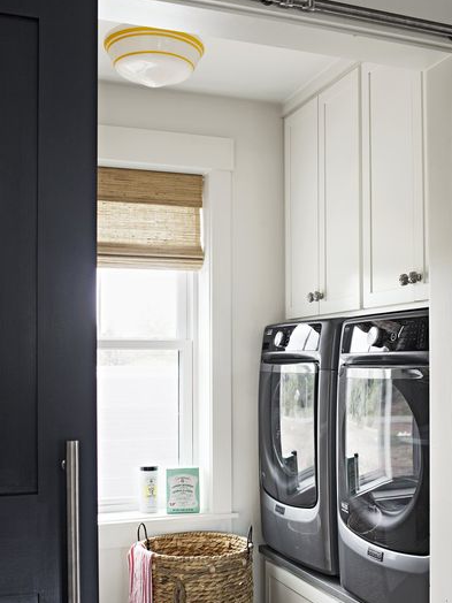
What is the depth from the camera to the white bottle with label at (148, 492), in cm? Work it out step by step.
Opposite edges: (148, 465), (148, 514)
Actual size parallel to the image plane ≈ 21.8 cm
Apparent size = 514 − 465 = 49 px
Focal length ≈ 790 px
Depth = focal length × actual size ÷ apparent size = 790 × 21.8 ÷ 49 = 351.5 cm
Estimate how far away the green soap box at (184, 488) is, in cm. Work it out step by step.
Opposite edges: (182, 467), (182, 514)
Actual size parallel to the image plane ≈ 21.0 cm
Apparent size = 514 − 467 = 47 px
Depth = focal length × actual size ÷ apparent size = 790 × 21.0 ÷ 47 = 353.0 cm
